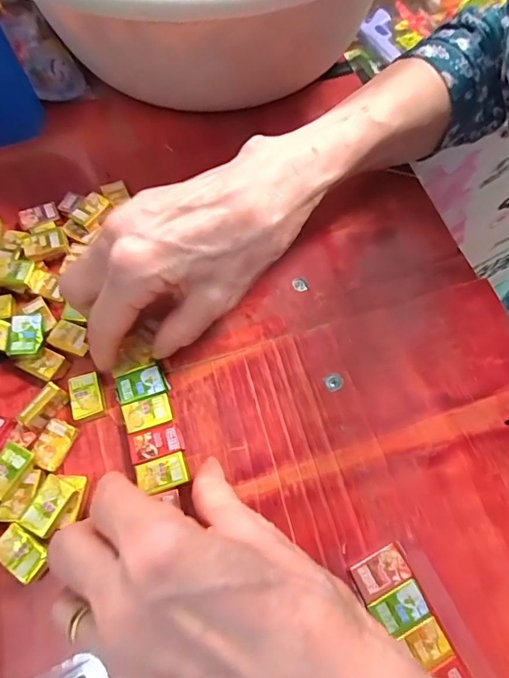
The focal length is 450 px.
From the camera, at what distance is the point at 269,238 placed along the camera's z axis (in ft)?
0.668

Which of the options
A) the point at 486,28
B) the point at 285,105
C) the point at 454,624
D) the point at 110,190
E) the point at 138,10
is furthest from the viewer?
the point at 285,105

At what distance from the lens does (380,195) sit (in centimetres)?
30.9

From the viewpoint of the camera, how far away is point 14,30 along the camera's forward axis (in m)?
0.338

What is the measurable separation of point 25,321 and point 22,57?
0.210m

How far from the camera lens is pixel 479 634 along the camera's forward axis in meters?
0.204

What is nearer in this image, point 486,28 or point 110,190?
point 486,28

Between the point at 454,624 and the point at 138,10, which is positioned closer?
the point at 454,624

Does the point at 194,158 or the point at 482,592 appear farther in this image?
the point at 194,158

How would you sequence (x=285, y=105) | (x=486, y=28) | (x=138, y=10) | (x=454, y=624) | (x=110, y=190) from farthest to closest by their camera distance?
(x=285, y=105)
(x=110, y=190)
(x=486, y=28)
(x=138, y=10)
(x=454, y=624)

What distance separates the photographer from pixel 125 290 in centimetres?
19.6

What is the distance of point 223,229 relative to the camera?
7.78 inches

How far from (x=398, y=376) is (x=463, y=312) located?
0.202 ft

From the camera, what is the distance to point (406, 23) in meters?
0.659

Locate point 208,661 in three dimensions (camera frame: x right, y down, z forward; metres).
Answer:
(-0.014, 0.100, 0.140)

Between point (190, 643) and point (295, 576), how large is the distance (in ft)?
0.124

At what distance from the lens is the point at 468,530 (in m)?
0.224

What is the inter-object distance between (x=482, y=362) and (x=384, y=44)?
607 millimetres

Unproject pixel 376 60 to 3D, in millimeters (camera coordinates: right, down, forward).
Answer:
(183, -417, 659)

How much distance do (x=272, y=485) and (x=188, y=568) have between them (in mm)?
98

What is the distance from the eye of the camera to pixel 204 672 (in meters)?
0.140

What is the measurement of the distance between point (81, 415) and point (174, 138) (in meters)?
0.222

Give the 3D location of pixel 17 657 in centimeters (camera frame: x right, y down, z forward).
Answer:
(-10.8, 14.6, 21.1)
